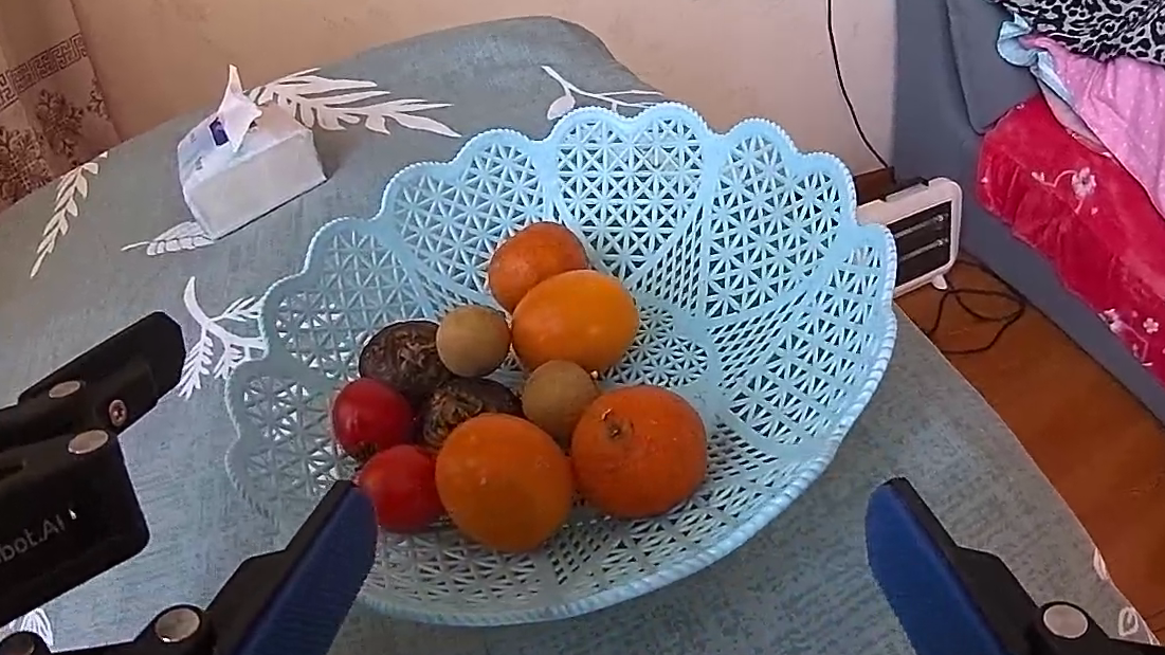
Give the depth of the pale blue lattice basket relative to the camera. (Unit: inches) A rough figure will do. about 9 inches
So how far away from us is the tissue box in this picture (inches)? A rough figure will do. about 14 inches
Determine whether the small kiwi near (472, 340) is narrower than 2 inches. yes
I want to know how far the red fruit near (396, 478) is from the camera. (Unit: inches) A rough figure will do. about 7 inches
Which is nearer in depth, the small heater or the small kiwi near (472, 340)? the small kiwi
